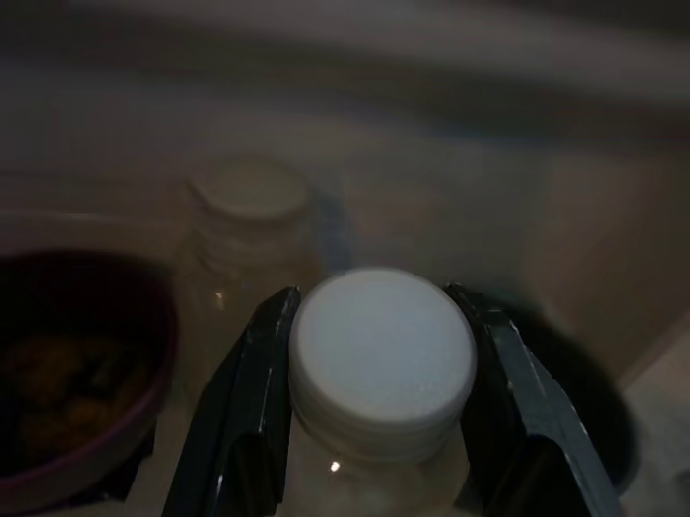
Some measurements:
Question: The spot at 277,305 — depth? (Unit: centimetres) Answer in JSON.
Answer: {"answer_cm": 8.9}

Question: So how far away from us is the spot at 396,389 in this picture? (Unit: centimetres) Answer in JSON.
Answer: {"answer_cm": 7.3}

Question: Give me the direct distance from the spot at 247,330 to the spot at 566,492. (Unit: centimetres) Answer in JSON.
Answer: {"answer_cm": 5.7}

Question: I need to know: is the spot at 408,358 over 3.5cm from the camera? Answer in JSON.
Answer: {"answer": true}

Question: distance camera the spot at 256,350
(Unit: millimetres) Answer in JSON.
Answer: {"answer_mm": 76}

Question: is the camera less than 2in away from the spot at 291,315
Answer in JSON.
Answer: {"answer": false}

